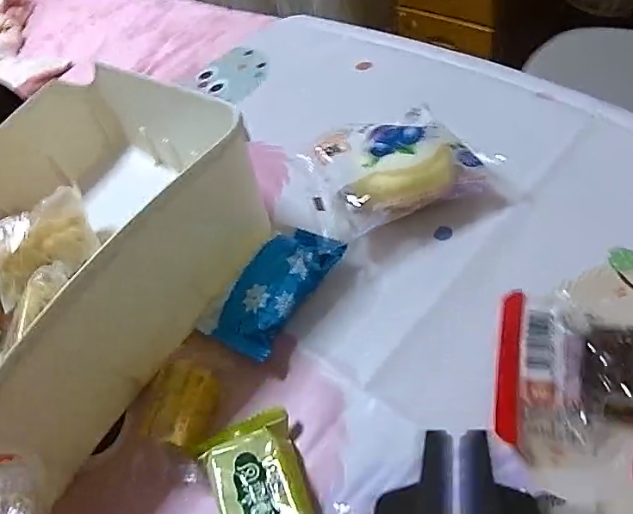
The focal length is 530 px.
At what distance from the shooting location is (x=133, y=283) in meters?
0.24

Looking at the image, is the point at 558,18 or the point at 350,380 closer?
the point at 350,380

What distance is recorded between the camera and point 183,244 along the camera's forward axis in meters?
0.25

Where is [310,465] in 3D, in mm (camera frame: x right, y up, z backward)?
(-6, -92, -224)

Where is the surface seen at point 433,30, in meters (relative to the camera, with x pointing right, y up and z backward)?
(0.291, 0.633, -1.344)

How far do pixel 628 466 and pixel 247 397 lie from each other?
0.18 meters

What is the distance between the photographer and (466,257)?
0.888ft

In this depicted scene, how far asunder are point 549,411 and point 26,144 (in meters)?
0.42

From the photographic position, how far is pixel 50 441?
0.23 meters

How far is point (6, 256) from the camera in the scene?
324mm

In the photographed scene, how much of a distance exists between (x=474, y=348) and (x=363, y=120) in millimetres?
197

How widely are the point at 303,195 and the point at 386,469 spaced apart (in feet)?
0.59

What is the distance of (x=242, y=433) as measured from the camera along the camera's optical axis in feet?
0.75

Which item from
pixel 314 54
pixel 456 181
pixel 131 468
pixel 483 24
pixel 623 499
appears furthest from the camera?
pixel 483 24

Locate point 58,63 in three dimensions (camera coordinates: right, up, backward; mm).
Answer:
(-591, 425, -1014)

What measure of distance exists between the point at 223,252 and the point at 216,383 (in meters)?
0.07

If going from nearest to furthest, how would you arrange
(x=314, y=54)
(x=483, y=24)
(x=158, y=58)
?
(x=314, y=54)
(x=158, y=58)
(x=483, y=24)

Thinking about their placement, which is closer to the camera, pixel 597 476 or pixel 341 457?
pixel 597 476

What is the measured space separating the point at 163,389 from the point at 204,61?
0.64m

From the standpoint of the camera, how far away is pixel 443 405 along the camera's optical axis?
22.4cm

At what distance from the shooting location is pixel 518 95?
0.35 m

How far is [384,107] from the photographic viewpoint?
374 mm
